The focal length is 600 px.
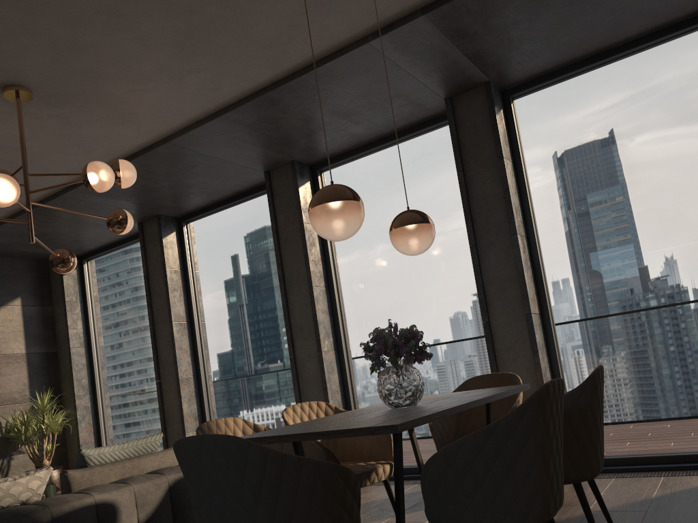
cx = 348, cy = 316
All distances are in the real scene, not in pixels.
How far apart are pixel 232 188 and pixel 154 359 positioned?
6.86 feet

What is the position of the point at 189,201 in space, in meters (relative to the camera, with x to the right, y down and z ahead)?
(-1.68, -1.21, 6.35)

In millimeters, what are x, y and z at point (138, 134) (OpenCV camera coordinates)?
(-1649, -1429, 4719)

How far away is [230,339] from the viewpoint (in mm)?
6442

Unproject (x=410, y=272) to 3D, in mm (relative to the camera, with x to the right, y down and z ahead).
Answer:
(541, -385, 5274)

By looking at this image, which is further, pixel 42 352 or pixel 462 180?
pixel 42 352

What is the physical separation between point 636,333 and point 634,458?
34.9 inches

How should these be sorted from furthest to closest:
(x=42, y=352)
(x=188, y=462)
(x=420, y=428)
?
(x=42, y=352) → (x=420, y=428) → (x=188, y=462)

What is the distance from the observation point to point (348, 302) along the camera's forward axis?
5623mm

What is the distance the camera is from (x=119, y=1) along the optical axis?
10.3ft

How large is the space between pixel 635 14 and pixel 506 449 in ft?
11.3

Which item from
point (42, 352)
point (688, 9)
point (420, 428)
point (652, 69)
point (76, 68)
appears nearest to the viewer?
point (76, 68)

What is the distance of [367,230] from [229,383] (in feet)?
7.53

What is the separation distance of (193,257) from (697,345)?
4984 mm

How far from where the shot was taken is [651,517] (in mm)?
3097

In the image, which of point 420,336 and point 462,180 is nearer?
point 420,336

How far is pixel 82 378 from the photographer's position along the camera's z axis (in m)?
7.59

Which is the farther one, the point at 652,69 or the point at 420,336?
the point at 652,69

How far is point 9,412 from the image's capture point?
23.3 feet

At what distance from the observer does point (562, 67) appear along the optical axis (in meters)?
4.53

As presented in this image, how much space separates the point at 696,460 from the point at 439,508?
2913mm

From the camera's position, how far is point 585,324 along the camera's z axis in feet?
14.7

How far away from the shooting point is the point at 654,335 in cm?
423
